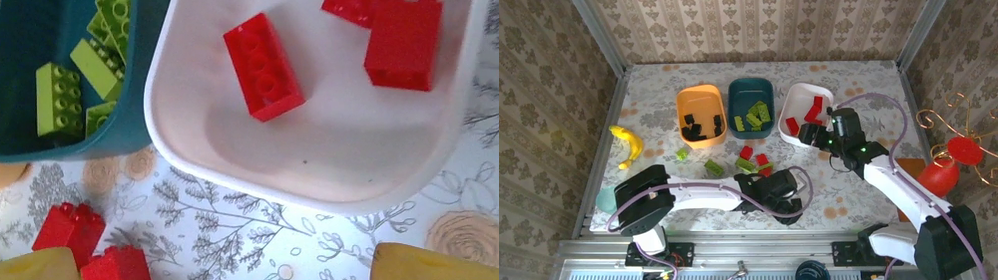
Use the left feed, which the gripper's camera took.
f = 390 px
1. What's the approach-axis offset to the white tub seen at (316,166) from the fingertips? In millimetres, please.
Roughly 130 millimetres.
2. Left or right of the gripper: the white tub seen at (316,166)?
Right.
